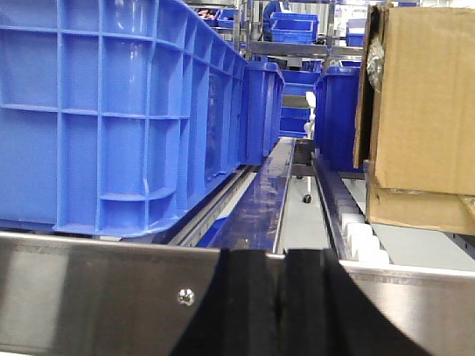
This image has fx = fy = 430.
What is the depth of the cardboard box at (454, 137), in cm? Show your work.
Real size ≈ 19.2 cm
Edge pixels: (454, 232), (456, 9)
Size in the image = √((456 - 454)² + (232 - 9)²) = 223 px
Distance from the camera = focal length × real size / size in the image = 430 × 19.2 / 223 = 37.0 cm
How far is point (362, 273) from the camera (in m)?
0.239
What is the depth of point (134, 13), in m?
0.273
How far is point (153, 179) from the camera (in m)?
0.304
